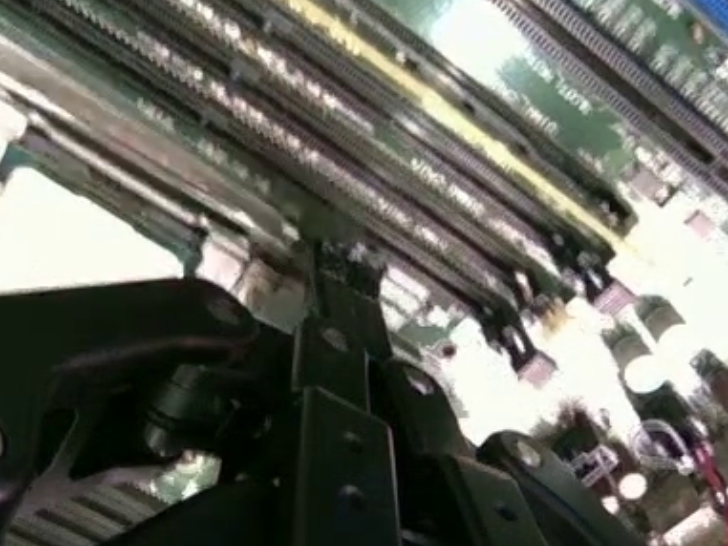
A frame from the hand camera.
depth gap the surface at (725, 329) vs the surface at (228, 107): 0.034 m
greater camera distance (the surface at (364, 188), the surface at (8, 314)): The surface at (364, 188)
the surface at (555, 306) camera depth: 0.152 m
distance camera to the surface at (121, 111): 0.139 m
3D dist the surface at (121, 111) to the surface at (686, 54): 0.103 m
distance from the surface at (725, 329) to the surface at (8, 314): 0.149 m
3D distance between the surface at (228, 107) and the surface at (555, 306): 0.073 m
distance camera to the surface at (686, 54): 0.146 m
